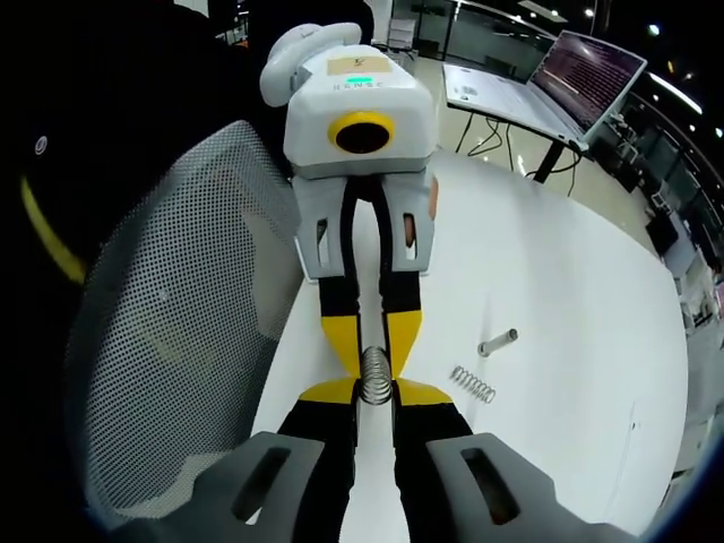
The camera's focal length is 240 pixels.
I'm trying to figure out if point (423,144) or point (463,189) is closer to the camera. Which? Tell me briefly.

The nearer one is point (423,144).

At what distance from the camera does point (455,119) appear? Report lengths in inches. Tell me briefly.

About 80.7 inches from the camera.

Guess how far point (310,298) is from the lens. Report lengths in inches. Tell me briefly.

9.9 inches or so.

Estimate the distance that separates point (472,404) and point (354,252). Report lengths in inches. Tell me briefly.

It comes to 8.4 inches.

If I'm looking through this camera, how far away is point (354,252)? Report lengths in inches. Tell me briefly.

It's 11.2 inches away.

Is point (472,404) more distant from the camera than 3 inches?

Yes

What's the range from the camera to point (379,129)? Report lengths in inches. Tell me briefly.

Close to 3.3 inches.

